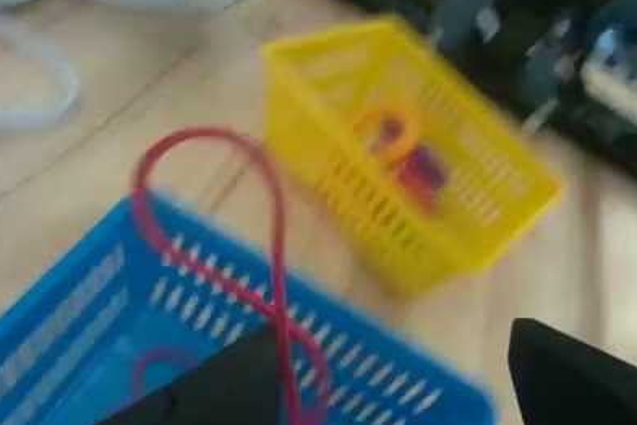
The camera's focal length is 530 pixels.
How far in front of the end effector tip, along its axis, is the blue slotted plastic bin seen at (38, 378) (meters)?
0.046 m from the fingertips.

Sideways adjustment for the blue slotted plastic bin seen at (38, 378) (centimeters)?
Approximately 11.3 cm to the left.

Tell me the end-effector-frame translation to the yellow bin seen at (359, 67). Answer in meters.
Move the gripper 0.010 m to the left, 0.052 m up and 0.254 m forward.

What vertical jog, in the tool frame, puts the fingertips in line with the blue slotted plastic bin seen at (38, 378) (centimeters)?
It's 4.0 cm down.

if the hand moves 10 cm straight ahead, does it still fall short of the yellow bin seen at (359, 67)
Yep.

